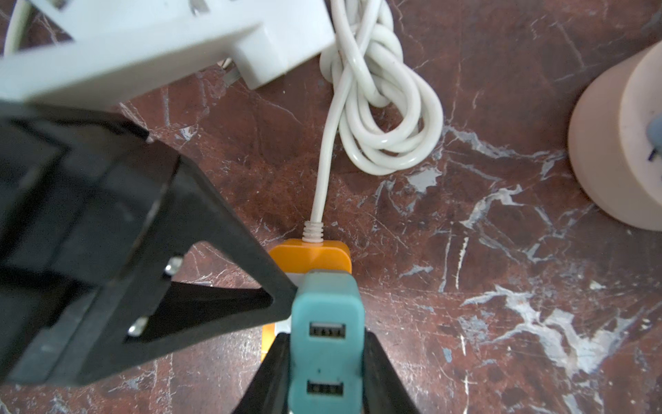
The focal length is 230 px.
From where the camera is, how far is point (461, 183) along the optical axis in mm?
154

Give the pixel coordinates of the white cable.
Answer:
(380,118)

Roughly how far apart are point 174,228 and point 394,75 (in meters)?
0.124

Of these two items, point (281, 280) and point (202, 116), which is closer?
point (281, 280)

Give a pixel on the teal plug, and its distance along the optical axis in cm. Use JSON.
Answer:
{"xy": [326, 305], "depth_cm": 8.1}

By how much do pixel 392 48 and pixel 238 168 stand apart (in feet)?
0.400

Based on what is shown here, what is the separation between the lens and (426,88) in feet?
0.405

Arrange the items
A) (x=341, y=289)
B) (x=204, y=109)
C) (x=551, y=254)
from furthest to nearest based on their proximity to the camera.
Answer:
1. (x=204, y=109)
2. (x=551, y=254)
3. (x=341, y=289)

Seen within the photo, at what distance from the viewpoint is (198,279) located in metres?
0.169

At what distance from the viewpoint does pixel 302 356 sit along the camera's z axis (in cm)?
7.9

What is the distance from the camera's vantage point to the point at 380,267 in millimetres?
157

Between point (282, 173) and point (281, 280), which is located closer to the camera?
point (281, 280)

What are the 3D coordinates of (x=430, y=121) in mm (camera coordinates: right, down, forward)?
(58, -44, 126)

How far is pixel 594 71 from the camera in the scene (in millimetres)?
148

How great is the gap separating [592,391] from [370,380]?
17.0 centimetres

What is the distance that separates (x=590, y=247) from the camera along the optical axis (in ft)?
0.474

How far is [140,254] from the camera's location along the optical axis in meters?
0.065

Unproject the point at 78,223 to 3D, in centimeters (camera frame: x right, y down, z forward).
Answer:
(-4.1, 0.2, 3.9)

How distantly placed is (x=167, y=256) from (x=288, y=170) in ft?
0.347
